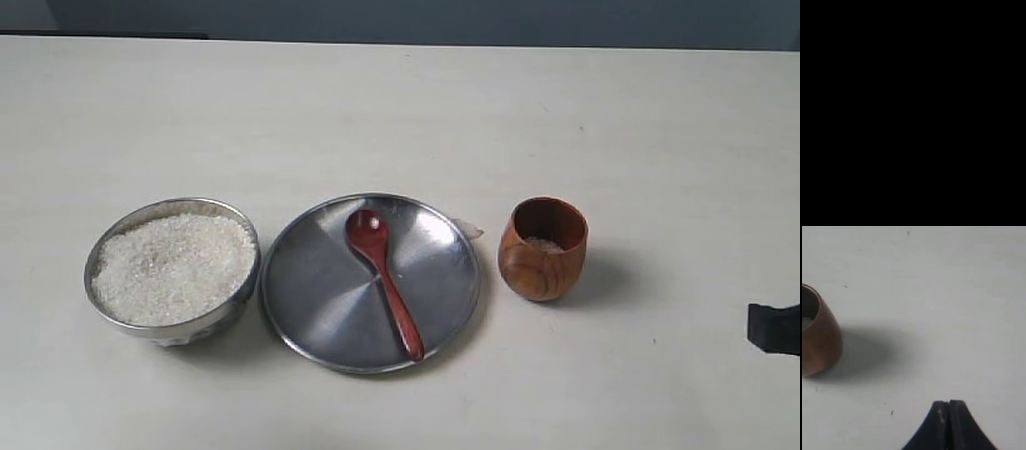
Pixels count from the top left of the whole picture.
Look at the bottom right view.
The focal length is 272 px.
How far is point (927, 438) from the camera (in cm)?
8.4
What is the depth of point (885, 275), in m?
0.387
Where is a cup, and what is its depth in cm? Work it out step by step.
Position in the image: (813, 348)
Edge pixels: (808, 286), (808, 376)
Apparent size = 376 - 286 = 90 px
Actual size: about 9.0 cm
Depth = focal length * actual size / apparent size = 272 * 9.0 / 90 = 27.2 cm
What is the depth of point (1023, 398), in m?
0.311
